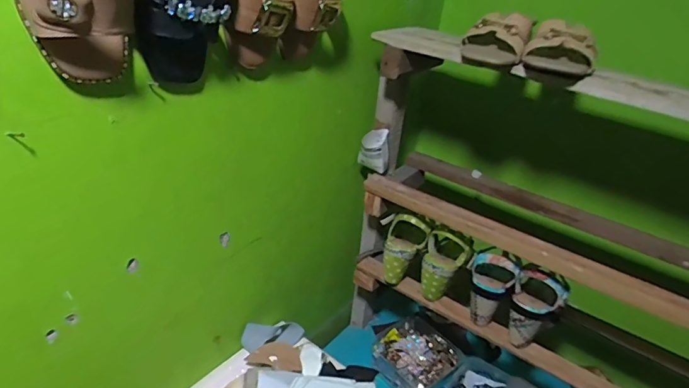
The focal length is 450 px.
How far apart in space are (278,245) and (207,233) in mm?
188

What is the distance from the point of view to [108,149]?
51.0 cm

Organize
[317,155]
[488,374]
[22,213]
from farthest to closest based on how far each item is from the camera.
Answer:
[488,374], [317,155], [22,213]

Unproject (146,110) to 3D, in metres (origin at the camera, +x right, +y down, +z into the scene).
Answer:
(-0.231, -0.097, 0.524)

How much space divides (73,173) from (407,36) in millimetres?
537

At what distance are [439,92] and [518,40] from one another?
0.485 meters

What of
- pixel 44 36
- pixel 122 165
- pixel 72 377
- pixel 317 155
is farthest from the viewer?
pixel 317 155

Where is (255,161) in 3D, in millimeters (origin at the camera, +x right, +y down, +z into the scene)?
(-147, -53, 742)

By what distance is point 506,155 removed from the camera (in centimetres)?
115.2

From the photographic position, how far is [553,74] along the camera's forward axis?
0.620 meters

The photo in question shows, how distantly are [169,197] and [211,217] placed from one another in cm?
8.6

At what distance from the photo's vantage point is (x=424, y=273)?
2.776 ft

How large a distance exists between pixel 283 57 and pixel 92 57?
278 mm

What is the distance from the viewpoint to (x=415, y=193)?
0.832m

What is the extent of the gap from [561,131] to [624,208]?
236 mm

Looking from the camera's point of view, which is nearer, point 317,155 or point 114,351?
point 114,351

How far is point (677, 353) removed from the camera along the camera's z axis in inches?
32.96

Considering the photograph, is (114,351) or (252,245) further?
(252,245)

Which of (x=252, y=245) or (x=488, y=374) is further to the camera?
(x=488, y=374)

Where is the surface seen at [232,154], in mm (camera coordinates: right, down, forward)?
(-170, -60, 685)

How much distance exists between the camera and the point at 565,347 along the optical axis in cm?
108.9

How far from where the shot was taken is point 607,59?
0.857m

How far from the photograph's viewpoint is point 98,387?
2.094 ft
